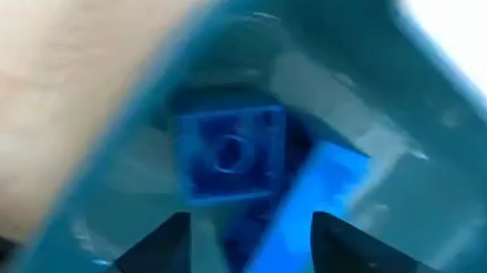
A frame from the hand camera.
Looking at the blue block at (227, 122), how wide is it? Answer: Just about 37 millimetres.
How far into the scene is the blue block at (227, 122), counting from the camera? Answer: Its depth is about 135 millimetres.
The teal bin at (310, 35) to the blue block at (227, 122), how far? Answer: That's roughly 46 millimetres.
